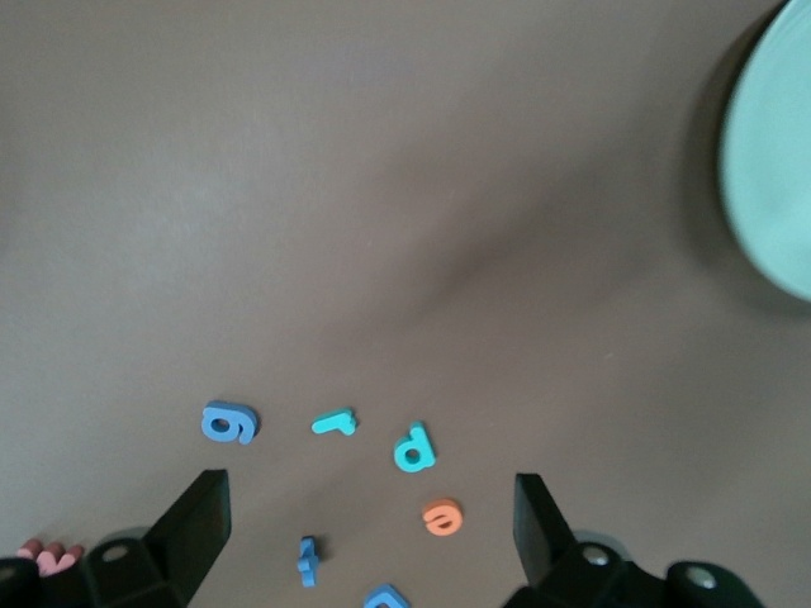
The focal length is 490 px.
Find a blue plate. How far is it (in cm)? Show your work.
Pixel: (767, 127)
Edge pixels: (765, 32), (765, 275)
Apparent size = 275 - 32 = 243 px
True size ≈ 12.8 cm
Distance = focal length * true size / apparent size = 490 * 12.8 / 243 = 25.8 cm
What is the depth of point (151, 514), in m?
0.333
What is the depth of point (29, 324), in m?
0.291
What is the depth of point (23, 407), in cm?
30.5
